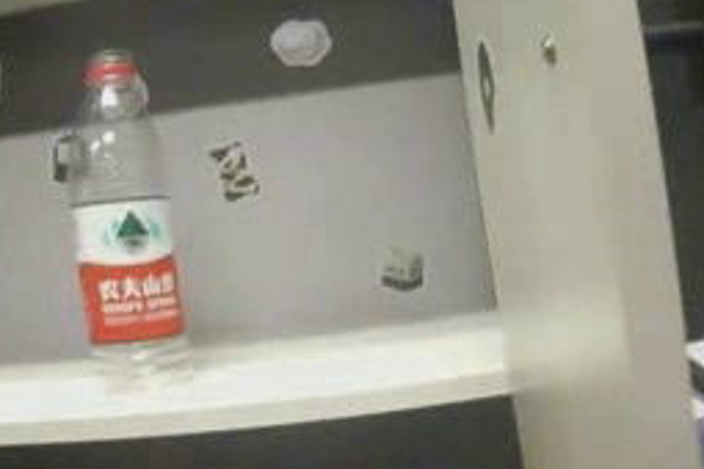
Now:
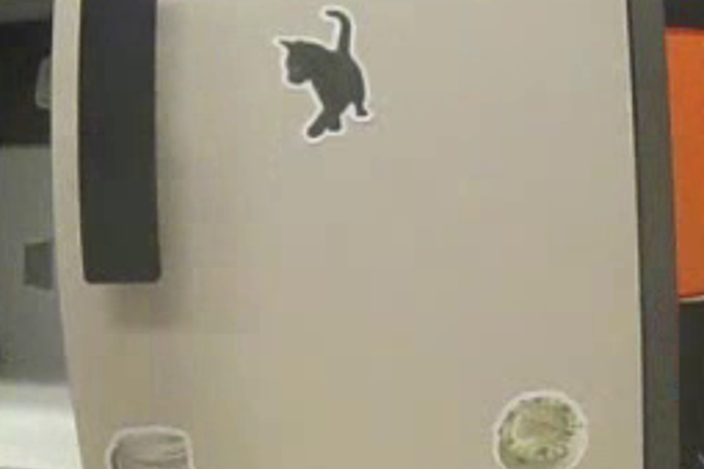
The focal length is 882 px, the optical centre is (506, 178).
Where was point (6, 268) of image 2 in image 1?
out of view
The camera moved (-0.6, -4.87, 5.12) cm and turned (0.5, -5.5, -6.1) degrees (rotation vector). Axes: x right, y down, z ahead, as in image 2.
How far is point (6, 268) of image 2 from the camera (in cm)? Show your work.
Same point in image 1: out of view, so can't triangulate
Estimated depth: about 70.6 cm
